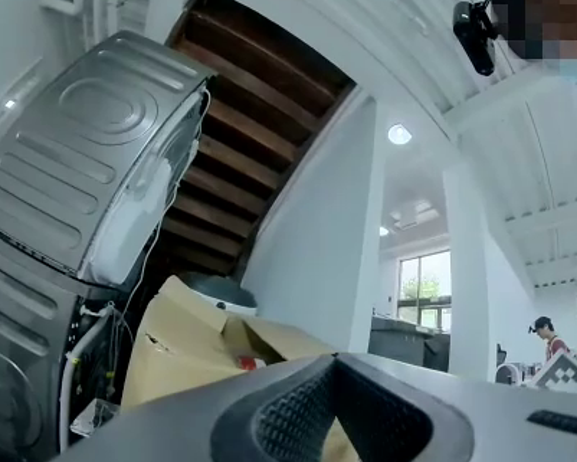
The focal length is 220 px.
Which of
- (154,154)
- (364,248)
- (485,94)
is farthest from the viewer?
(485,94)

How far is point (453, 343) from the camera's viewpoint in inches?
37.44

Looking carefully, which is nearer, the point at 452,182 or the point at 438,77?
the point at 438,77

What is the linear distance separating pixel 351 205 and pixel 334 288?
0.416m

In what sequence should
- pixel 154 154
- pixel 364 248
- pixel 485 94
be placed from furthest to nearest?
pixel 485 94 → pixel 364 248 → pixel 154 154

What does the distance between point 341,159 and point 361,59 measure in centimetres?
63.3

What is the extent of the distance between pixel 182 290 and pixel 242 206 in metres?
1.206

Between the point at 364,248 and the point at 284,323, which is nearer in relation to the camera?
the point at 364,248

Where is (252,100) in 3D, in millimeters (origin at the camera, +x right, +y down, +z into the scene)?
(-269, -908, 1425)

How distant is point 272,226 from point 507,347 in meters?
5.051

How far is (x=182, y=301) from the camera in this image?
2.325 ft

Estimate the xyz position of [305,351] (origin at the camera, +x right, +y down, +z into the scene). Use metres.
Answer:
(0.039, 0.325, 0.532)

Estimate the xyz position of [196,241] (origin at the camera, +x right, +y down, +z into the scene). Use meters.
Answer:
(-0.855, 0.084, 1.992)

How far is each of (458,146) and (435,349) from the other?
157.8 cm

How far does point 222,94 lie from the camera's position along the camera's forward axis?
1.427 metres

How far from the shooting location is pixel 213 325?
2.436ft

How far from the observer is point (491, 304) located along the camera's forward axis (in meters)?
0.877

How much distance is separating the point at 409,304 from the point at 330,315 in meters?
4.011

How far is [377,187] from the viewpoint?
3.211ft

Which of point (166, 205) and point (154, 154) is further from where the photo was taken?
point (166, 205)

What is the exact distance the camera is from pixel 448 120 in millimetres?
1331

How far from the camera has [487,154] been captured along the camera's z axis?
1.478 meters

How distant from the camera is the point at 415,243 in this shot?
3.964 m
